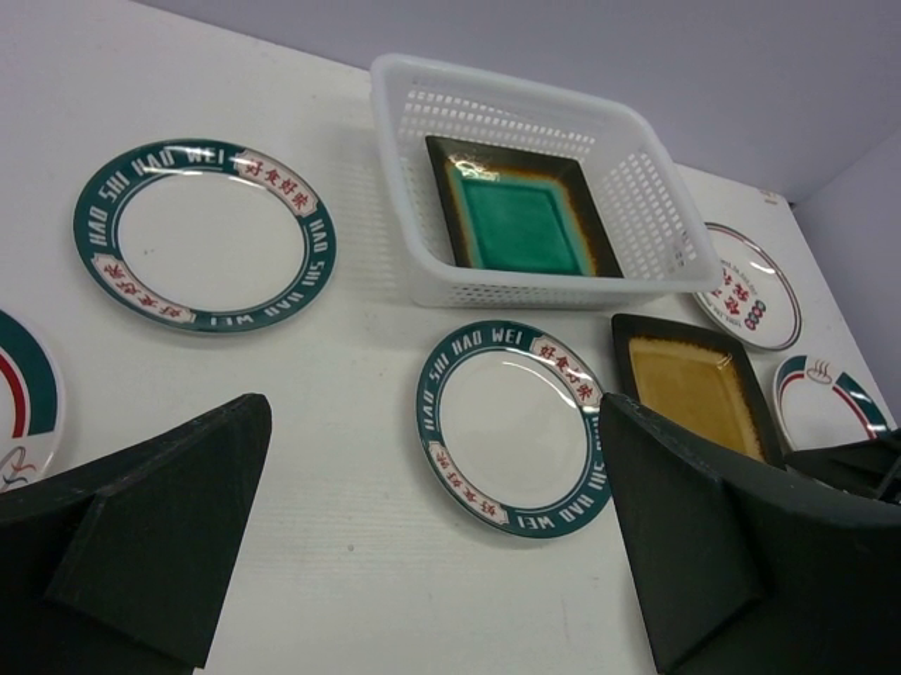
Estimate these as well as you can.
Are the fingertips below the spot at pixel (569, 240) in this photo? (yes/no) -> yes
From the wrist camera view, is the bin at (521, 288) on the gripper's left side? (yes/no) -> no
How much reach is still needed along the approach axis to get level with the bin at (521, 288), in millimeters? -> 260
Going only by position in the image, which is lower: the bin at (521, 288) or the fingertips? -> the fingertips
